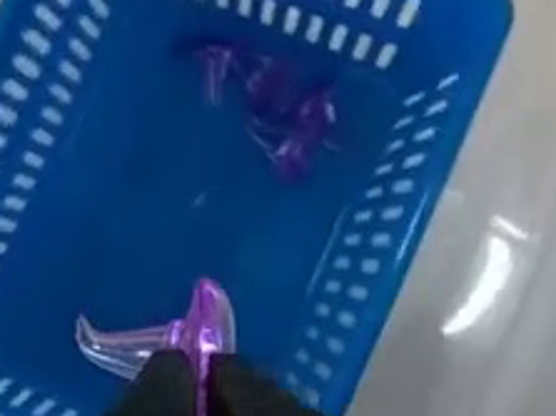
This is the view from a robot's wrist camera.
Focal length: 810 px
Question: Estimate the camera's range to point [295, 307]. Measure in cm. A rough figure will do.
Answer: Somewhere near 24 cm.

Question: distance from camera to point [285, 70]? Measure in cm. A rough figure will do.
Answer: Estimated at 25 cm.

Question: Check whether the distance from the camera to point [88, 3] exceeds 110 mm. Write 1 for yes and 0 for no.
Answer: 1

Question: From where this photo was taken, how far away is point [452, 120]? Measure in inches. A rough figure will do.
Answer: Roughly 8 in.

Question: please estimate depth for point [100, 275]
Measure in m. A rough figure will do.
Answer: Approximately 0.24 m.

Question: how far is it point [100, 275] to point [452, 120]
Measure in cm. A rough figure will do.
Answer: Around 11 cm.

